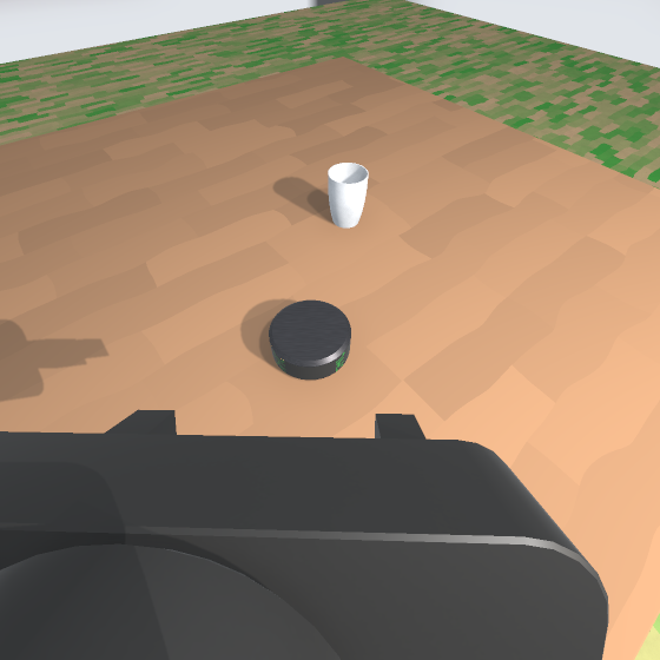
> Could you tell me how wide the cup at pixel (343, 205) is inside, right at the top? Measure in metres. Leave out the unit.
0.051
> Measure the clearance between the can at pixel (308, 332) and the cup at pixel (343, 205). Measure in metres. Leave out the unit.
0.165
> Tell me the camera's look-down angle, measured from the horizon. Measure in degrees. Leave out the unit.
54
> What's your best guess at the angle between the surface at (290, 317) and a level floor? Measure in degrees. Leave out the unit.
0
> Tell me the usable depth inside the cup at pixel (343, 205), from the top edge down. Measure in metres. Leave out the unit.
0.071
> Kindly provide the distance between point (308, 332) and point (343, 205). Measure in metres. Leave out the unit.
0.213
